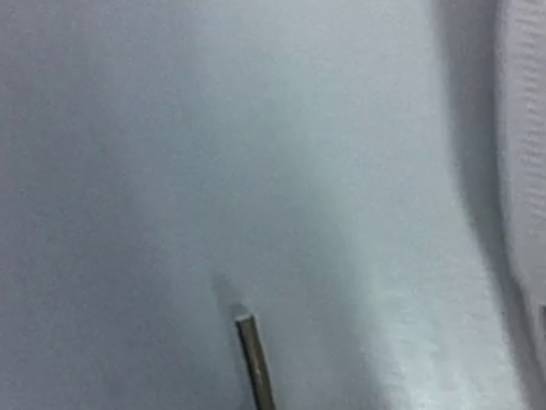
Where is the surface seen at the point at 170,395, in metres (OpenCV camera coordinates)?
(-0.015, 0.028, 0.091)

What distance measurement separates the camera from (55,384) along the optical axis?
0.295ft

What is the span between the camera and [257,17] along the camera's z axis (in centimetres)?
9.1

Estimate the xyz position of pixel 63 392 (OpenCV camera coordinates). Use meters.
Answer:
(-0.032, 0.028, 0.090)

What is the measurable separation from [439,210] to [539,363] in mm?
30

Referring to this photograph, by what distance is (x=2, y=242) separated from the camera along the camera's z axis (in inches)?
3.53

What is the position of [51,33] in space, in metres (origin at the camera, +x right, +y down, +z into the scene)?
(-0.033, -0.026, 0.090)

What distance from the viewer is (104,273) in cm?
9.0

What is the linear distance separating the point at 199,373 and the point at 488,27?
6.8 cm

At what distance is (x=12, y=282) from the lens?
0.294 feet

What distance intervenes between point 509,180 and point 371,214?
21 millimetres

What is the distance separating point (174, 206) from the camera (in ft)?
0.30

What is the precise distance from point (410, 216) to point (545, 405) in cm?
3.9

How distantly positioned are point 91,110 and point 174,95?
0.01 metres

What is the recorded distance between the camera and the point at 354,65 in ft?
0.30

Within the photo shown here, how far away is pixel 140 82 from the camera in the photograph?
0.09 meters

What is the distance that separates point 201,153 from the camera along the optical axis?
0.299 feet

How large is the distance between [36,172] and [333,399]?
0.06 meters
